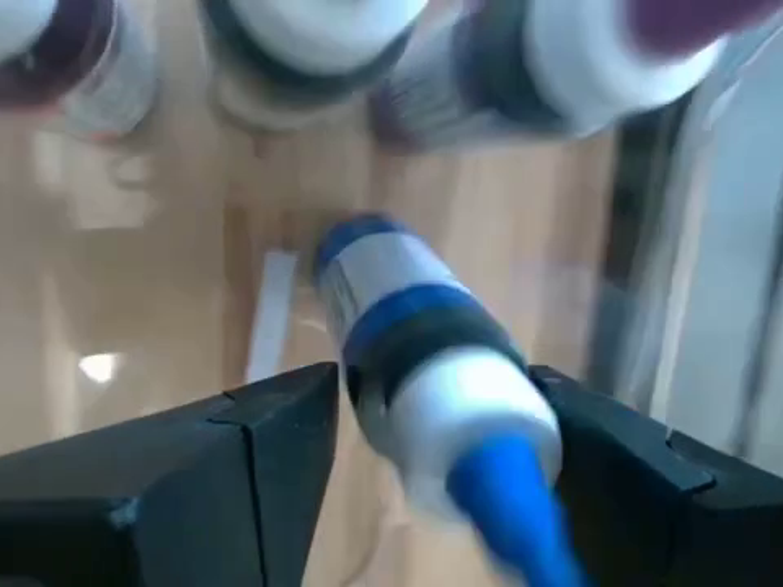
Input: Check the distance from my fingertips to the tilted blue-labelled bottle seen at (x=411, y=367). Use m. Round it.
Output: Distance is 0.03 m.
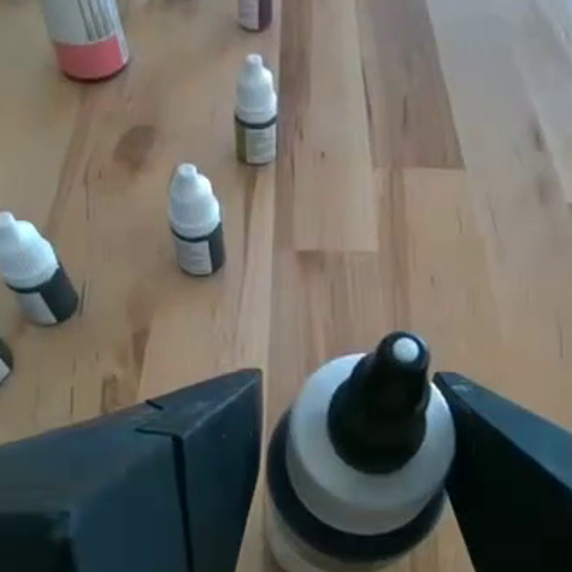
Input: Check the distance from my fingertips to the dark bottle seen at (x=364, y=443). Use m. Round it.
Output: Distance is 0.03 m.
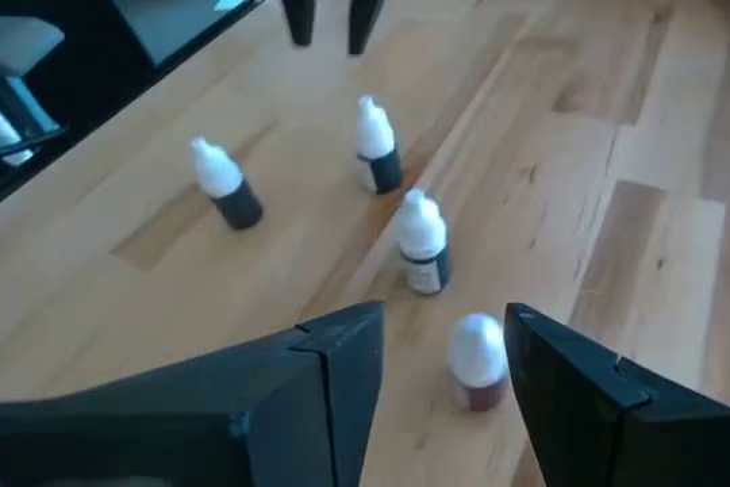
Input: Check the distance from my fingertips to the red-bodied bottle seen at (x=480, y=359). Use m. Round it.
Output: Distance is 0.03 m.
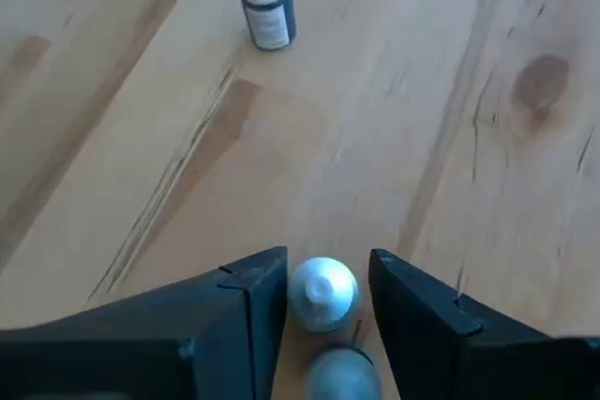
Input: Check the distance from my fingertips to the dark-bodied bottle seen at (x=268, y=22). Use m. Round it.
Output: Distance is 0.09 m.
